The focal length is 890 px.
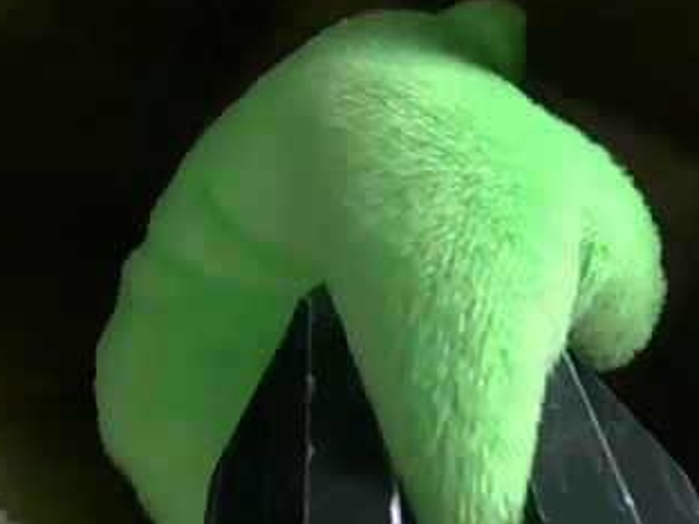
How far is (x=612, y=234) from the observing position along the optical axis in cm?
8.4

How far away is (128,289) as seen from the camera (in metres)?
0.125

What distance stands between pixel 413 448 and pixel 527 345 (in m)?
0.011

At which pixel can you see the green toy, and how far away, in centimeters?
(415, 251), 6.7 centimeters

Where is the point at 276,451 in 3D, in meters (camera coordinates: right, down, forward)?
(-0.005, 0.013, 0.063)

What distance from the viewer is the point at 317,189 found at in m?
0.081

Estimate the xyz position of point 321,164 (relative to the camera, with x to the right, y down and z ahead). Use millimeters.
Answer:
(-3, -9, 81)

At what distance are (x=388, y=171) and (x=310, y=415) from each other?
0.069 ft

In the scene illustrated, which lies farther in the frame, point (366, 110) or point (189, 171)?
point (189, 171)

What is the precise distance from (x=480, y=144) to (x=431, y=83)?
0.012 m

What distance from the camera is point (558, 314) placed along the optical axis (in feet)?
0.227

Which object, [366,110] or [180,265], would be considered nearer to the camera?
[366,110]

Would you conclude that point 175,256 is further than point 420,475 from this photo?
Yes

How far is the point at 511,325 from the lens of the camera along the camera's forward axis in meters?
0.065

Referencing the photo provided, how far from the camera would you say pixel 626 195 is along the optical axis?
0.089 m

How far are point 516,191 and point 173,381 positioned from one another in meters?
0.057

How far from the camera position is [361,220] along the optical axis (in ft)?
0.233

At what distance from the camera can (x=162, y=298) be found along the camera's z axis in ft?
0.388
